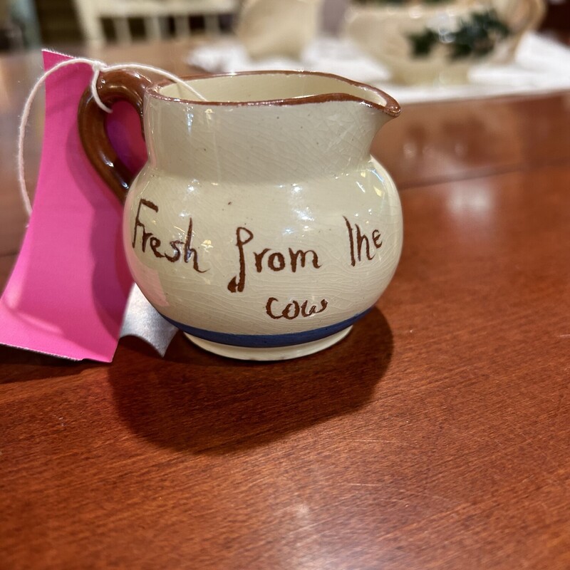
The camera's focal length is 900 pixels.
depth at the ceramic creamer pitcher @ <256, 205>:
0.196 metres
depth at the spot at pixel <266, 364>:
0.219 metres
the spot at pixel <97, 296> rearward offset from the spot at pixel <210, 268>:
0.040 metres
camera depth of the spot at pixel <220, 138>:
0.194 metres
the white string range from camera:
0.216 metres
